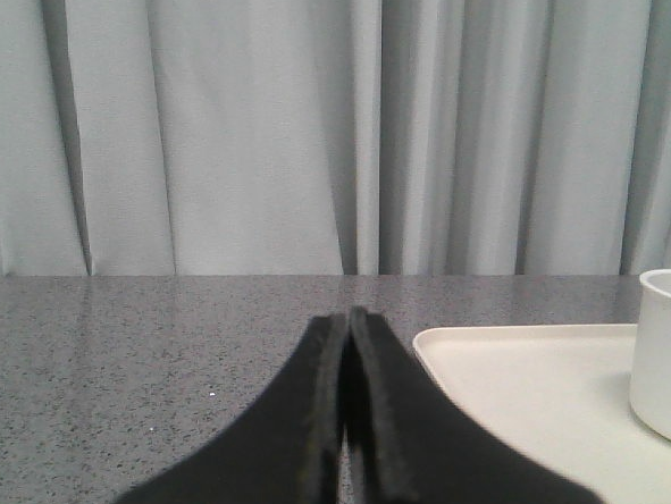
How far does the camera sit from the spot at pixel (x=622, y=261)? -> 72.0 cm, roughly.
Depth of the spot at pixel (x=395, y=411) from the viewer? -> The camera is 7.9 cm from the spot at pixel (x=395, y=411).
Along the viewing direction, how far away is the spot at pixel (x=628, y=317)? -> The camera is 54.1 cm from the spot at pixel (x=628, y=317).
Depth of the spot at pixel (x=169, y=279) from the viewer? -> 61.7 cm.
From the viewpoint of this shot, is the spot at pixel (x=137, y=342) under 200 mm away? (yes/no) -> No.
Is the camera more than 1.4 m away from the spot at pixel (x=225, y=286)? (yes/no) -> No.
